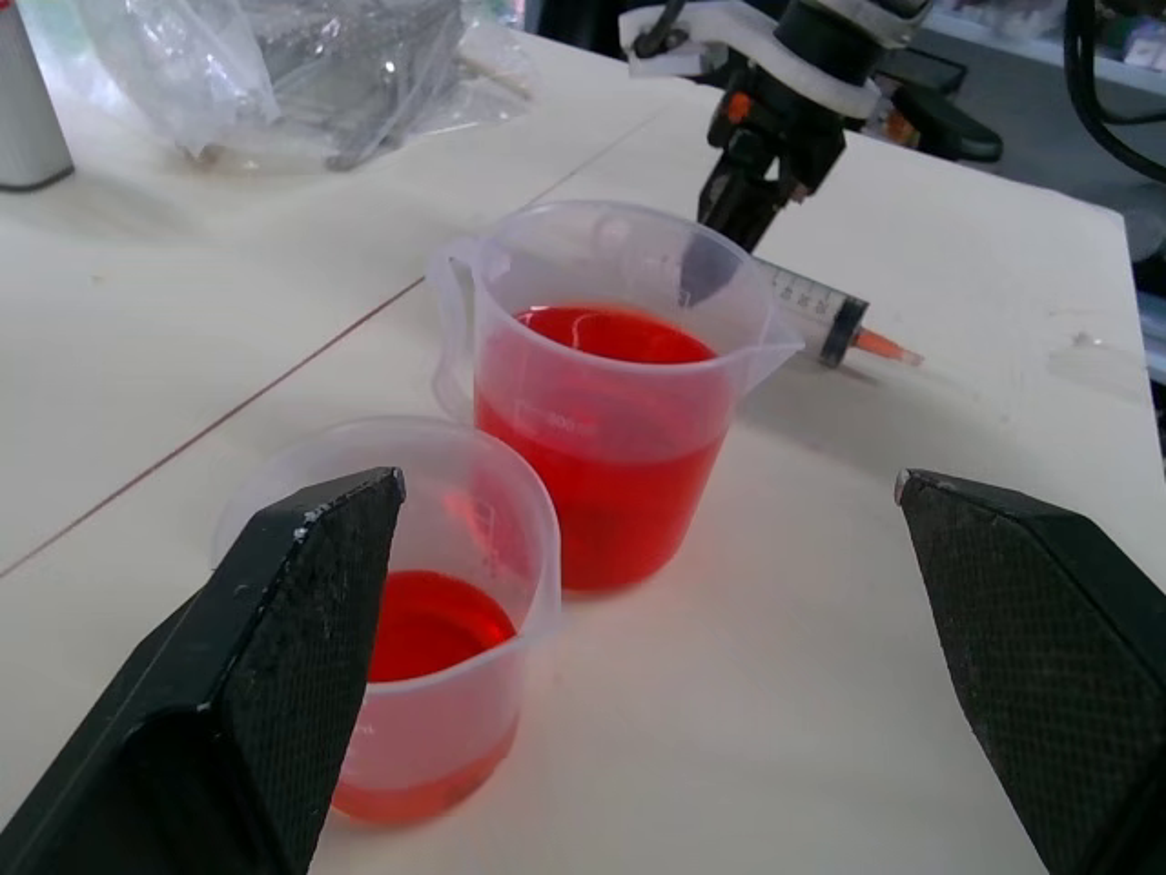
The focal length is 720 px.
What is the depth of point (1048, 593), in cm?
6.8
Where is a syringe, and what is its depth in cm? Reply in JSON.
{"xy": [824, 314], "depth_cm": 34.7}
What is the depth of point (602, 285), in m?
0.263
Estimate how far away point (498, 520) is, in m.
0.193
